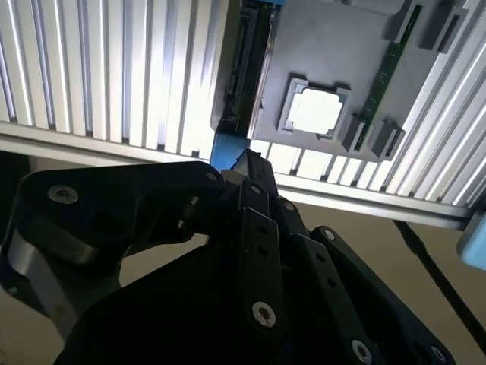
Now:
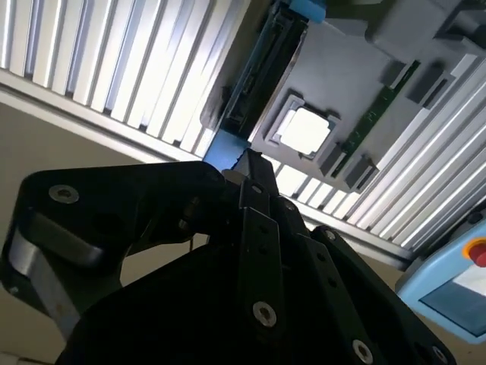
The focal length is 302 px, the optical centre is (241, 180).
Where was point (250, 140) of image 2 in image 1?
[249, 137]
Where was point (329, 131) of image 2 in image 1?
[341, 104]
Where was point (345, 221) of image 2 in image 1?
[384, 192]
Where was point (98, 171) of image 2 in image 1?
on the gripper
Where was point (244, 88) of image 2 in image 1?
[229, 89]
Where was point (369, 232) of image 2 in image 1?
[413, 197]
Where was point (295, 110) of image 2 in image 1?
[301, 93]
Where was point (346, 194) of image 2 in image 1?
[377, 164]
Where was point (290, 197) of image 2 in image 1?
[320, 180]
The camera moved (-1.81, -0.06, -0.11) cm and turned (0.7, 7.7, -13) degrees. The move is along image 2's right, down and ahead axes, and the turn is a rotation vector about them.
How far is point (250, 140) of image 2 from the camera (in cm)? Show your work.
Same point in image 1: (249, 137)
Lens distortion: small
Corrected for the turn = (249, 137) rotated by (-0.7, -7.7, 13) degrees = (218, 139)
Disparity in x = 218 - 250 = -32 px
Pixels from centre = 218 - 241 = -23 px
Depth = (focal length × move right - pixels from centre × move ahead) / disparity = (302 × (-1.81) - (-23) × (-0.11)) / (-32) = (-546.62 - 2.53) / (-32) = -549.15 / (-32) = 17.2 cm
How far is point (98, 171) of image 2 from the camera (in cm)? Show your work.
Same point in image 1: it moves with the camera, so can't triangulate
Depth ≈ 8.7 cm
